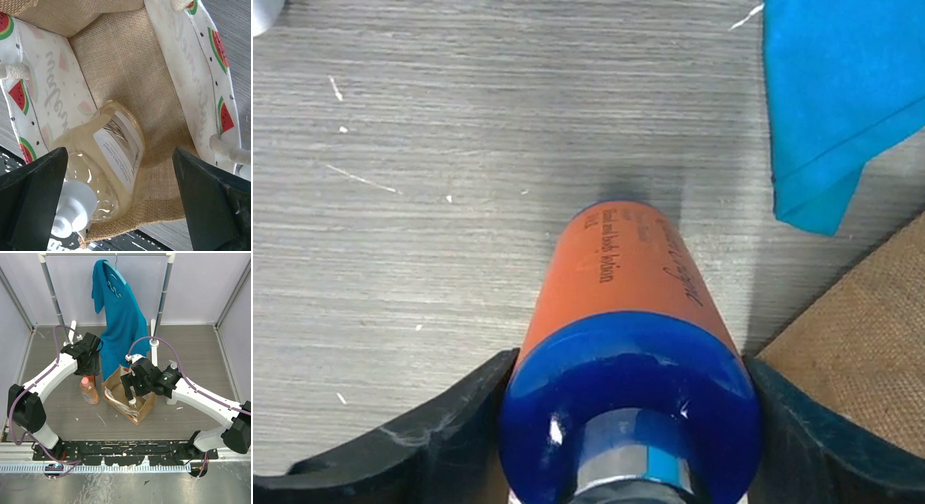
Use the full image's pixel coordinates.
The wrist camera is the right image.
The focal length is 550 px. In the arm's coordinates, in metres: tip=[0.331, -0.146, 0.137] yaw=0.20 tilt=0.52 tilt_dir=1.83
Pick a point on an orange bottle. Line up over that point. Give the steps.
Orange bottle: pixel (622, 276)
Spot straight below the gripper: (627, 367)
Gap right in the image ~ -0.002 m
Gap up in the image ~ 0.027 m
Image right, in the arm's axes = (cos(yaw), sin(yaw)) = (cos(0.20), sin(0.20)) = (0.980, 0.199)
Image up, in the arm's axes = (-sin(yaw), cos(yaw)) = (-0.199, 0.980)
Move = gap right * image right + gap up * image up = -0.002 * (0.980, 0.199) + 0.027 * (-0.199, 0.980) = (-0.007, 0.026) m
New position = tip + move = (0.331, -0.146) + (-0.007, 0.026) = (0.324, -0.120) m
Distance to move = sqrt((-0.007)**2 + 0.026**2) = 0.027 m
Lined up to begin with (within 0.02 m)? 0.027 >= 0.02, so no
